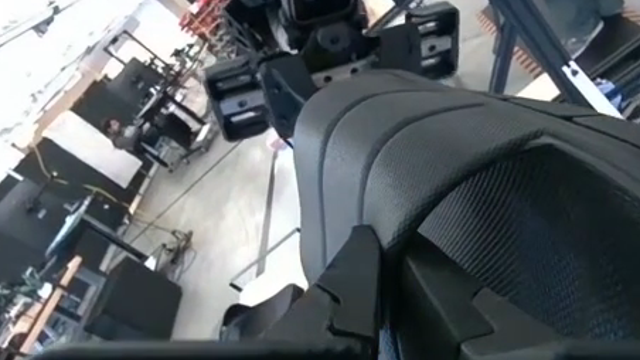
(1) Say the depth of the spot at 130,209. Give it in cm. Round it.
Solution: about 505cm
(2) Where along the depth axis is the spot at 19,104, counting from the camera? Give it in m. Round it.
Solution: about 4.54m
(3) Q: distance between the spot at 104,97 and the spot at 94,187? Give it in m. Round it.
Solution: about 1.27m
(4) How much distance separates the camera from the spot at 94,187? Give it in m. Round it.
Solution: about 4.68m
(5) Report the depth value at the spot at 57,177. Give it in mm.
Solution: about 4456mm
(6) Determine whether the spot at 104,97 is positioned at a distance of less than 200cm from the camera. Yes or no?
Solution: no
